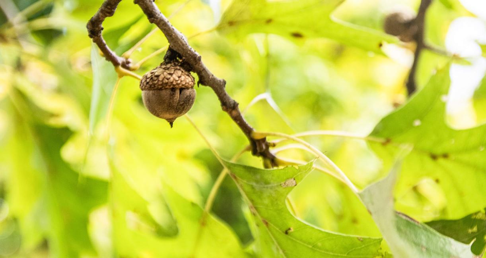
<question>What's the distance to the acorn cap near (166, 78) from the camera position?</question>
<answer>5.8 inches.</answer>
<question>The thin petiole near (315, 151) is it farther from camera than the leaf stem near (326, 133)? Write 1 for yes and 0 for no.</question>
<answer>0</answer>
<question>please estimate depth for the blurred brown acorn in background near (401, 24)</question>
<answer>9.9 inches.</answer>
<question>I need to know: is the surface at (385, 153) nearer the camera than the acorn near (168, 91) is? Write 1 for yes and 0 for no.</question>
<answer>0</answer>
